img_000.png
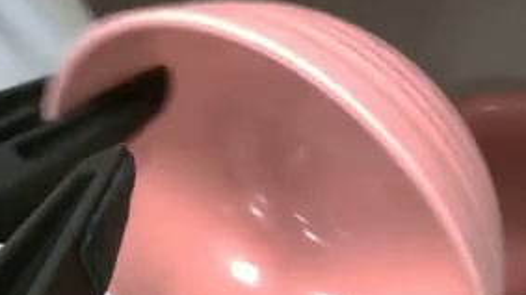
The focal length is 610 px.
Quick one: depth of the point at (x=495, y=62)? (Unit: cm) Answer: As far as I can tell, the point at (x=495, y=62) is 44.8 cm from the camera.
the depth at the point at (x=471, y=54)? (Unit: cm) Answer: The distance between the lens and the point at (x=471, y=54) is 45.9 cm.
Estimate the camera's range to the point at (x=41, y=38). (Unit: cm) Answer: The estimated depth of the point at (x=41, y=38) from the camera is 22.2 cm.
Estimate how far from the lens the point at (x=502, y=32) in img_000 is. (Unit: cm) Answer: The point at (x=502, y=32) in img_000 appears at a camera distance of 46.3 cm.
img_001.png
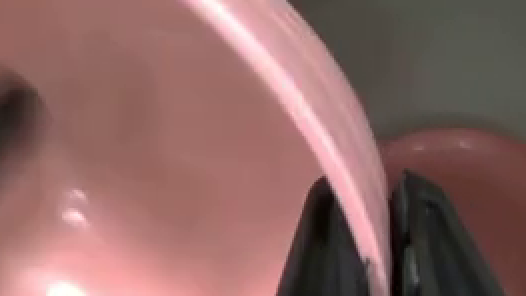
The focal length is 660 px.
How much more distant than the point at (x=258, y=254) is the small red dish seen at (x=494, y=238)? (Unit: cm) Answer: The small red dish seen at (x=494, y=238) is more remote from the camera than the point at (x=258, y=254) by 20.4 cm.
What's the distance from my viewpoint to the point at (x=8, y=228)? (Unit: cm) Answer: The depth of the point at (x=8, y=228) is 17.7 cm.
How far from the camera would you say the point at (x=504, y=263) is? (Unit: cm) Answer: The z-distance from the camera to the point at (x=504, y=263) is 35.8 cm.
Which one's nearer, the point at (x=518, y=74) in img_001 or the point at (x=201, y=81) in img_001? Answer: Of the point at (x=518, y=74) in img_001 and the point at (x=201, y=81) in img_001, the shallower in depth is the point at (x=201, y=81) in img_001.
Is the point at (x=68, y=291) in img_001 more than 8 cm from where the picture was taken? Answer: yep
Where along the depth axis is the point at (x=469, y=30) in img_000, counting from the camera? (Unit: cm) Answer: The point at (x=469, y=30) in img_000 sits 47.4 cm from the camera.
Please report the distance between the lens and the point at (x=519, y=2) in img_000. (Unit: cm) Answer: The point at (x=519, y=2) in img_000 lies at roughly 47.5 cm from the camera.
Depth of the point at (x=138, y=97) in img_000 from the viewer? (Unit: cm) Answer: Relative to the camera, the point at (x=138, y=97) in img_000 sits at a depth of 18.5 cm.
